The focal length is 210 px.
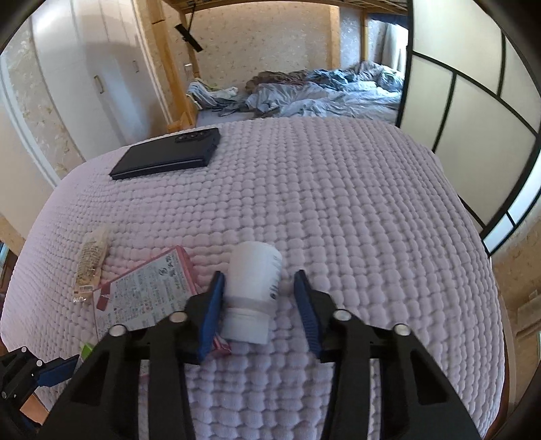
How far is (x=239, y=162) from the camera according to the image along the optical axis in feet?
0.72

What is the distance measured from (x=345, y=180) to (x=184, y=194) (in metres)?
0.16

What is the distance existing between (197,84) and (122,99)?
0.66 metres

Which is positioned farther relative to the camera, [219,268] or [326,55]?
[326,55]

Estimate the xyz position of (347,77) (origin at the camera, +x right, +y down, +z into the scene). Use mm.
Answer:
(863, -1512, 1553)

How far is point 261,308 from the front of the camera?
99 millimetres

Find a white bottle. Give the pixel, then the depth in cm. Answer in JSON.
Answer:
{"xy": [252, 291], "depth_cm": 9.9}

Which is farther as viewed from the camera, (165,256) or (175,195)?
(175,195)

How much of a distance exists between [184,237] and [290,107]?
108.7cm

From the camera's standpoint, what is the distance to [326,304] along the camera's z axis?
0.288 ft

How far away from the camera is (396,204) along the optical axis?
161mm

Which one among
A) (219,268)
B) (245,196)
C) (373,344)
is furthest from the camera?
(245,196)

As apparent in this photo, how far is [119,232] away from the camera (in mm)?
185

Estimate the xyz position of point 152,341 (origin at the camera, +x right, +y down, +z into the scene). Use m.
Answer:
(-0.039, 0.040, 0.060)

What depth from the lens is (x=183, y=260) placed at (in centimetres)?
13.0

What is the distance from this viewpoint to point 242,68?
2030 millimetres

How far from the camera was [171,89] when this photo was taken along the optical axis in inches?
32.87

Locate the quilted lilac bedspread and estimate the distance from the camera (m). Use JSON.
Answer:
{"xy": [338, 203], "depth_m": 0.171}

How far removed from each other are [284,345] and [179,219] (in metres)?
0.14
